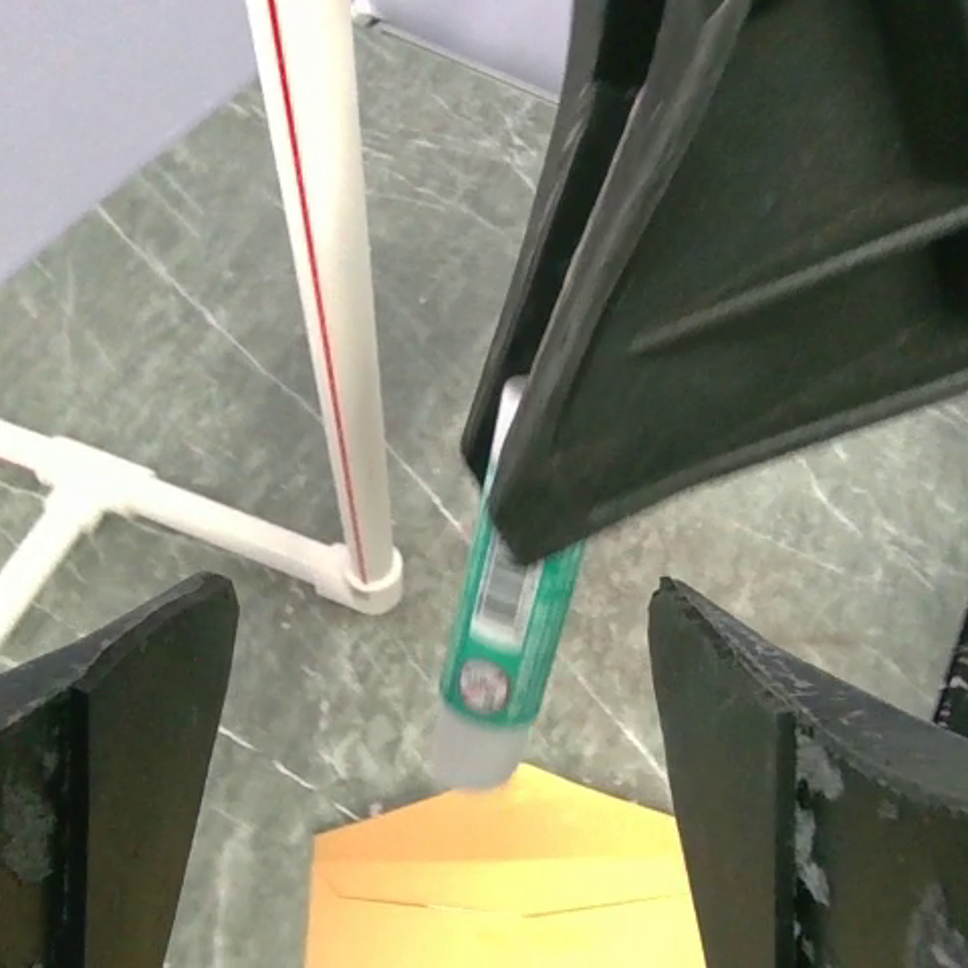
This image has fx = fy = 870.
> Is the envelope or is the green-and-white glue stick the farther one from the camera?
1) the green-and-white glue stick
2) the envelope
2) the envelope
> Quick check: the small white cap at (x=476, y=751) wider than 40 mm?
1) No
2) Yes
1) No
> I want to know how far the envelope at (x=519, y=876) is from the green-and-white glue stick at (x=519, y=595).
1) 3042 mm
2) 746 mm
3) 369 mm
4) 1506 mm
3) 369 mm
